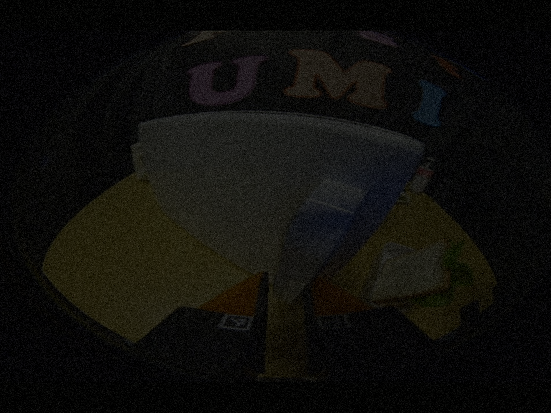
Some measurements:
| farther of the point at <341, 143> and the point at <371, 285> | the point at <371, 285> |
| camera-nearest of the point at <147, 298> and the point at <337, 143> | the point at <337, 143> |
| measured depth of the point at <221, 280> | 25.1 cm |
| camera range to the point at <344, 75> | 41.6 cm |
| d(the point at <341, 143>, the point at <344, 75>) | 59.8 cm |
